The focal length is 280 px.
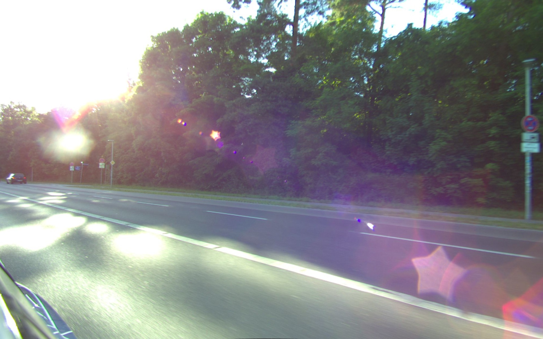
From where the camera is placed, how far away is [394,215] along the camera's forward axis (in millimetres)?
9642

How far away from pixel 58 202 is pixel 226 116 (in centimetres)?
1266

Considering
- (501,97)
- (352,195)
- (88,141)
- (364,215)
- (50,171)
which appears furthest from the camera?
(50,171)

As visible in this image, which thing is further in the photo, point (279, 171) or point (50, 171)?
point (50, 171)

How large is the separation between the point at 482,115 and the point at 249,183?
1556cm

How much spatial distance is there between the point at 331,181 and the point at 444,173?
19.0ft

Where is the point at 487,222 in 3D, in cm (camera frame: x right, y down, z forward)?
(655, 155, 837)

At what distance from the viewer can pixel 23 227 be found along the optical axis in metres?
8.01

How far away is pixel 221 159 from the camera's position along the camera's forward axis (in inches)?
907

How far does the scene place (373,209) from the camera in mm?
12570

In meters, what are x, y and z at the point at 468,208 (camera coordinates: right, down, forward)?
(9.14, 1.74, 12.82)

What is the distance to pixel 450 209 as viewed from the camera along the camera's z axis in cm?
1206

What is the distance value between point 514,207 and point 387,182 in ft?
16.9

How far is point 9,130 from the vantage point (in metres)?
70.6

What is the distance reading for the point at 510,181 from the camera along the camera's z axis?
11490 mm

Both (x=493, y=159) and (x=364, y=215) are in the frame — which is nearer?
(x=364, y=215)

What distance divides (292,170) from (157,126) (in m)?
14.5

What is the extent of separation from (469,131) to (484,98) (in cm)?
151

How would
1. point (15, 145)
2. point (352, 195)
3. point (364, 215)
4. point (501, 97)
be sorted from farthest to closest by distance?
point (15, 145) > point (352, 195) > point (501, 97) > point (364, 215)

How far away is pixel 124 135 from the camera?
36.8m

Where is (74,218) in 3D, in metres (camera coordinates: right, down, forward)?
(-6.59, 1.65, 9.64)

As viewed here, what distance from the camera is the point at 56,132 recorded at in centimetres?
5459

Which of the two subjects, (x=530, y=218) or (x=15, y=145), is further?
(x=15, y=145)
